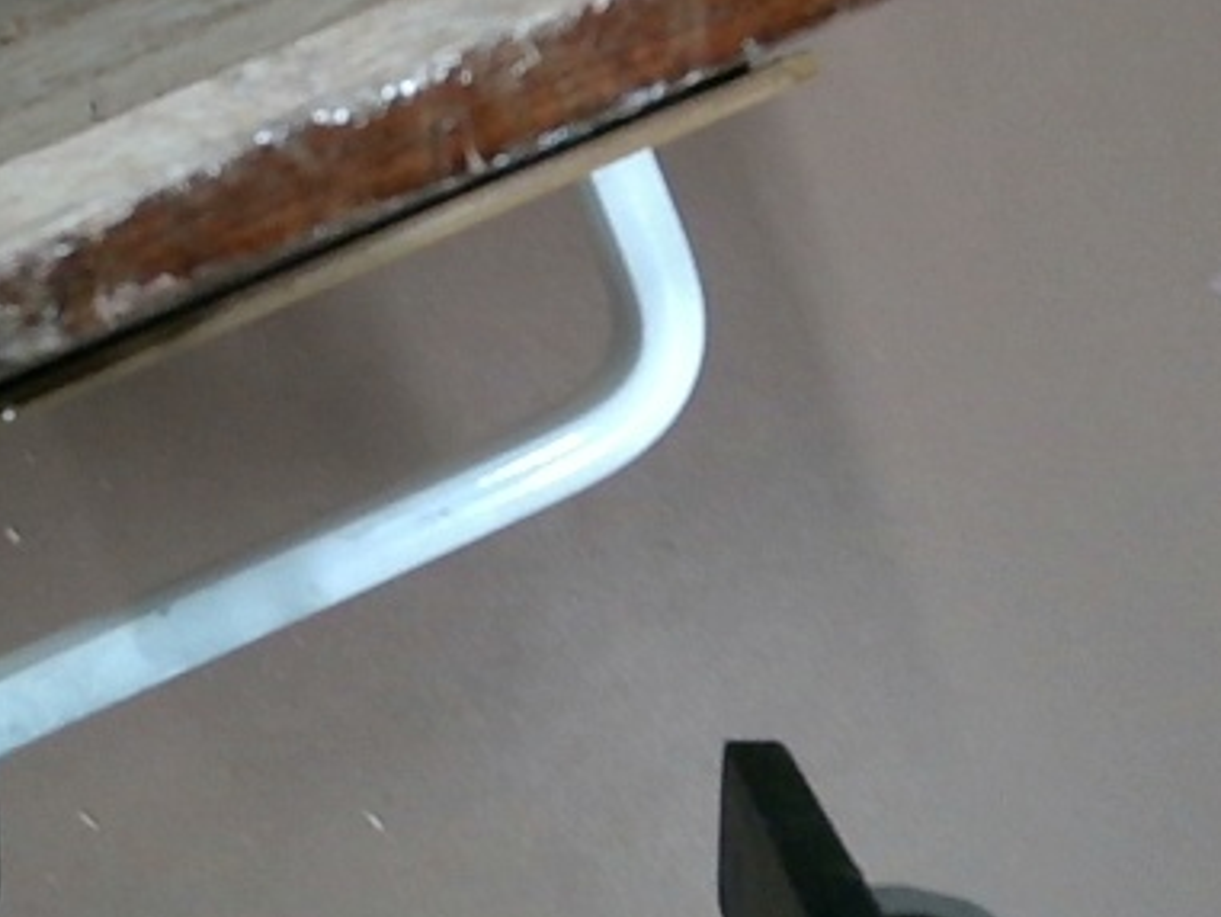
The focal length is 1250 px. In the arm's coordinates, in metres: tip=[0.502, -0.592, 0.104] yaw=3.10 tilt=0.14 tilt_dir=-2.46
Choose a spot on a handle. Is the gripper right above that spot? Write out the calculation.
Handle: pixel (632, 418)
Going straight down, the gripper lands at: (334, 623)
Gap right in the image ~ 0.032 m
Gap up in the image ~ 0.051 m
Image right, in the arm's axes = (cos(yaw), sin(yaw)) = (cos(3.10), sin(3.10)) = (-0.999, 0.042)
Image up, in the arm's axes = (-sin(yaw), cos(yaw)) = (-0.042, -0.999)
Move = gap right * image right + gap up * image up = 0.032 * (-0.999, 0.042) + 0.051 * (-0.042, -0.999) = (-0.034, -0.050) m
New position = tip + move = (0.502, -0.592) + (-0.034, -0.050) = (0.468, -0.642) m
Length of the move = sqrt((-0.034)**2 + (-0.050)**2) = 0.060 m
Lined up (within 0.02 m)? 0.060 >= 0.02, so no
